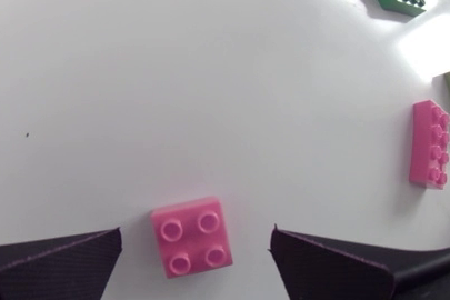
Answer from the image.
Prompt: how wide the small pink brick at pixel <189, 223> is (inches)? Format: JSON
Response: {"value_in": 1.2}

